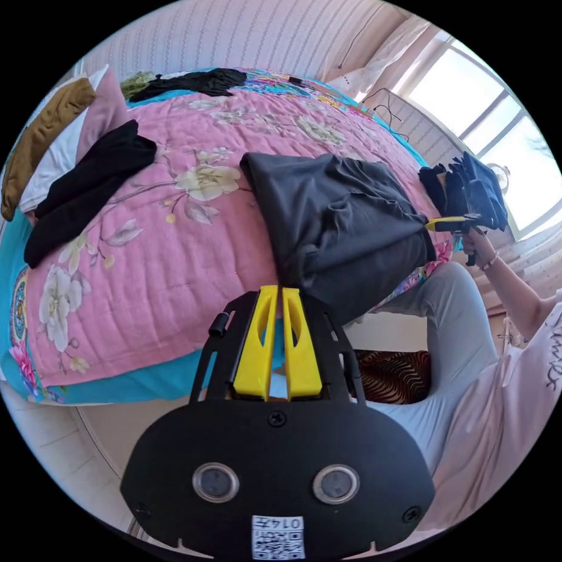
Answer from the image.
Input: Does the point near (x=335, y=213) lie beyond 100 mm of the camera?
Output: Yes
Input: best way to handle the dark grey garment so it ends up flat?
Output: Grip opposite edges, pull gently, smooth creases
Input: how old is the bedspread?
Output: Can't tell its age from a photo.
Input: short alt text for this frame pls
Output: Clothes being sorted on a bed with hand-held grippers
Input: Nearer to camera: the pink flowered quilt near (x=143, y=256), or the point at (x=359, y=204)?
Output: The pink flowered quilt near (x=143, y=256)
